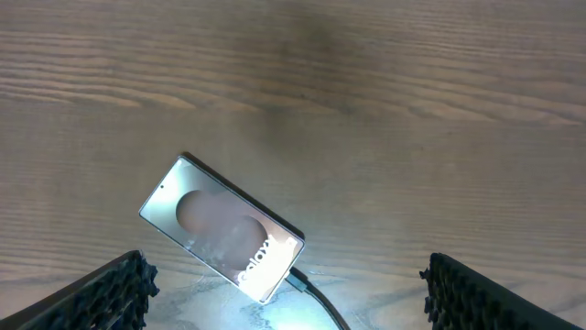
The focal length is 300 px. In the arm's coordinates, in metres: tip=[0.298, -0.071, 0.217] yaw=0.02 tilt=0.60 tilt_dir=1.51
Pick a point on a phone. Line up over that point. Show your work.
Phone: at (222, 225)
Going straight down, the gripper lands at: (282, 227)
Error right in the picture ≈ -0.062 m
Error up in the picture ≈ 0.001 m
Picture right, in the arm's axes = (cos(yaw), sin(yaw)) = (cos(0.02), sin(0.02)) = (1.000, 0.020)
Picture up, in the arm's axes = (-sin(yaw), cos(yaw)) = (-0.020, 1.000)
Move = error right × picture right + error up × picture up = -0.062 × (1.000, 0.020) + 0.001 × (-0.020, 1.000) = (-0.062, 0.000) m
Target = tip + move = (0.298, -0.071) + (-0.062, 0.000) = (0.236, -0.071) m
Distance to move = √((-0.062)² + 0.000²) = 0.062 m
Lined up to begin with (within 0.02 m)? 0.062 ≥ 0.02, so no
